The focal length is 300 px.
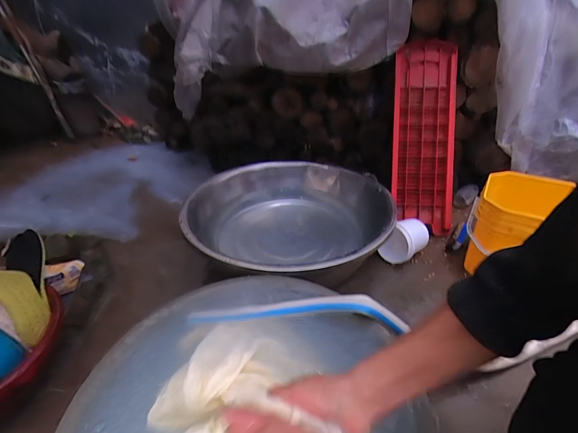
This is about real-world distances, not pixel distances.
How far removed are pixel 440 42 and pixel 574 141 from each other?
0.551 meters

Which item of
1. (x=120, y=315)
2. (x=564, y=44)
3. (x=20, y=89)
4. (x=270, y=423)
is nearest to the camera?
(x=270, y=423)

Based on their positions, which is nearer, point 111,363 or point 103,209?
point 111,363

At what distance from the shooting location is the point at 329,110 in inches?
45.77

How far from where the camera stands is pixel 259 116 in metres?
1.240

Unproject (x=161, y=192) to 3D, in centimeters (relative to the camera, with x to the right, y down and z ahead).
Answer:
(-57.4, -11.1, 136.1)

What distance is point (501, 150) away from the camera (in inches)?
44.24

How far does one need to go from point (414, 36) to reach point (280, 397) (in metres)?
1.118

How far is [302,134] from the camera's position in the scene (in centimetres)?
123.2

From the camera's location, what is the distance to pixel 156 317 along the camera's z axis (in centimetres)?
55.7

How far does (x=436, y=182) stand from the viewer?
105.0 centimetres

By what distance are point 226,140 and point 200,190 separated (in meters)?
0.332

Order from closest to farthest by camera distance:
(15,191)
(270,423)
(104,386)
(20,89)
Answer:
(270,423) < (104,386) < (15,191) < (20,89)

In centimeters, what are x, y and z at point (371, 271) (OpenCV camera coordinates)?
(25.2, 16.7, 91.7)

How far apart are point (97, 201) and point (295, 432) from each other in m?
1.275

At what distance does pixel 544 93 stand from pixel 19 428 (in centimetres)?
165.6

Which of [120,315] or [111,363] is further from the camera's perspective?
[120,315]

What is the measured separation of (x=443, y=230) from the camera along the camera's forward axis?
1075 millimetres

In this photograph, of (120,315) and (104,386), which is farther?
(120,315)

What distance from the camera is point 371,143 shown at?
1.225 meters

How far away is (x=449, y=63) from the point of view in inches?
39.23

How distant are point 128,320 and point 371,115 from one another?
1076 millimetres

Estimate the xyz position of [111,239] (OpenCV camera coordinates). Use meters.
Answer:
(-0.630, 0.080, 1.071)
